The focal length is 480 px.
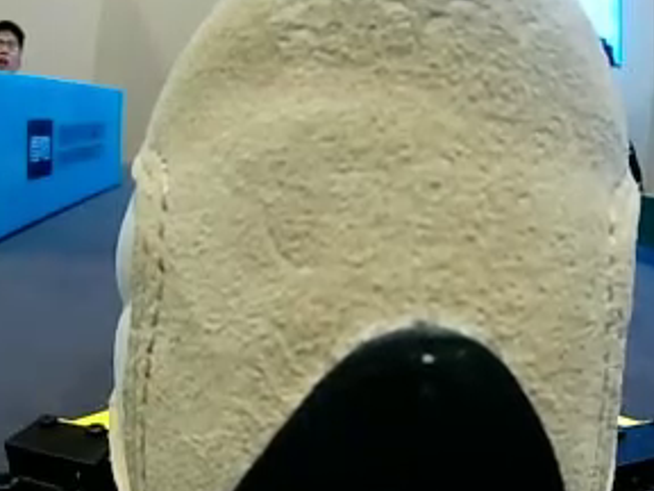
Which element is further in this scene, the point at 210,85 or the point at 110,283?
the point at 110,283

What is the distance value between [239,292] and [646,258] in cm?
47.9

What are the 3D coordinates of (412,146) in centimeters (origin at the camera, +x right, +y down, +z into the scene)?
(1.1, -1.3, 6.3)

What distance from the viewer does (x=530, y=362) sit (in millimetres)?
60

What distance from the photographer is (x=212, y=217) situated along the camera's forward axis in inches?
2.55

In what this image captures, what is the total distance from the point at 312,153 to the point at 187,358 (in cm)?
3.3

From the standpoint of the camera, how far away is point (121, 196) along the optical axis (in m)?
0.57

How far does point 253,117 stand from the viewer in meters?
0.07

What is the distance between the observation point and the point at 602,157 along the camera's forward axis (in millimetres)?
66

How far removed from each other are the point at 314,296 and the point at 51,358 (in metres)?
0.18

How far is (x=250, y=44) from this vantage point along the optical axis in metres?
0.07

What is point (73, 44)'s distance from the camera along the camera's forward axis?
2.20 meters

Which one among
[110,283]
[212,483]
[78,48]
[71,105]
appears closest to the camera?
[212,483]

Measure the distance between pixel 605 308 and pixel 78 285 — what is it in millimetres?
288

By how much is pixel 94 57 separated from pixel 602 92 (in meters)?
2.80

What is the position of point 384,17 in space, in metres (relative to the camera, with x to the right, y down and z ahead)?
(0.008, -0.033, 0.063)

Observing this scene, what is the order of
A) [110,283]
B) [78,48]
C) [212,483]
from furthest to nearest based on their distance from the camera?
[78,48]
[110,283]
[212,483]

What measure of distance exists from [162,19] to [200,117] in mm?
2595

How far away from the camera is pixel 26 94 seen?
1.172ft

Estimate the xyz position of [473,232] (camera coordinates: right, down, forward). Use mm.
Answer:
(20, -2, 62)

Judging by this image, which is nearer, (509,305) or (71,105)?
(509,305)

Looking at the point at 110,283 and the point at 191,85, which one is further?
the point at 110,283

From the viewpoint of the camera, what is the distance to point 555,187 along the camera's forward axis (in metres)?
0.06
